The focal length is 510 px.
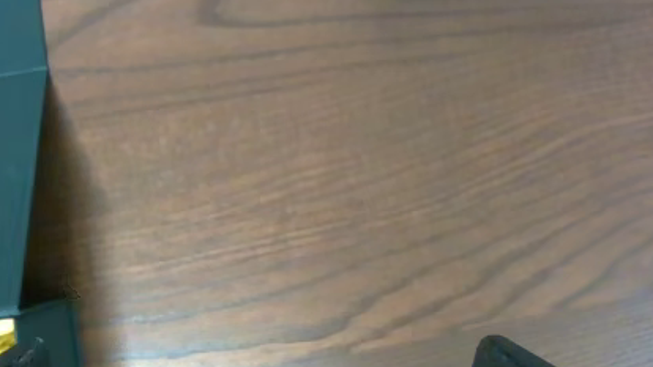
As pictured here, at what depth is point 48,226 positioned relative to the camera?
339 millimetres

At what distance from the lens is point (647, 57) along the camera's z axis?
0.402 meters

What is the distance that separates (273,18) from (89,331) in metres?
0.260

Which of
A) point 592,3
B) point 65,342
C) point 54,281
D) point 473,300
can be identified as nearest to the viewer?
point 65,342

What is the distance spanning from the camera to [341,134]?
0.370 metres

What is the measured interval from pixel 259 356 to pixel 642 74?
340 millimetres

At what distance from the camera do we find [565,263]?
0.381m

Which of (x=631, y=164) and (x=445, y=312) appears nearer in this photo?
(x=445, y=312)

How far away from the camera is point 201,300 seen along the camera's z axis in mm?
347

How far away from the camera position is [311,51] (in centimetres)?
37.3

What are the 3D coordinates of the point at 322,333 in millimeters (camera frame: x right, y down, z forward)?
(-4, 104, 356)

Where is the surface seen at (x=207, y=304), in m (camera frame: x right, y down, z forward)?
(-0.083, 0.085, 0.348)

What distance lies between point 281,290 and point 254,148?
0.101 metres

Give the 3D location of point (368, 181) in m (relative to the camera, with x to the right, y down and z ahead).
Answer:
(0.028, -0.001, 0.369)

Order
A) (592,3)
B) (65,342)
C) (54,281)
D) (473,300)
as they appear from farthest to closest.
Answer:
1. (592,3)
2. (473,300)
3. (54,281)
4. (65,342)

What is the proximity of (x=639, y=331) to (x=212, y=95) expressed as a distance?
1.117 feet

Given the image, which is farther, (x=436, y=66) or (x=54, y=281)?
(x=436, y=66)

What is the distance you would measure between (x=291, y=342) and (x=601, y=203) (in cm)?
23.9

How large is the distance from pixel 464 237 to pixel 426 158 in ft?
0.200

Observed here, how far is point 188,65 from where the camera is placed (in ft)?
1.186

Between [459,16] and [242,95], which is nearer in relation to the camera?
[242,95]

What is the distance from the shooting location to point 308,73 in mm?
371

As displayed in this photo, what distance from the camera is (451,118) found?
1.250 ft
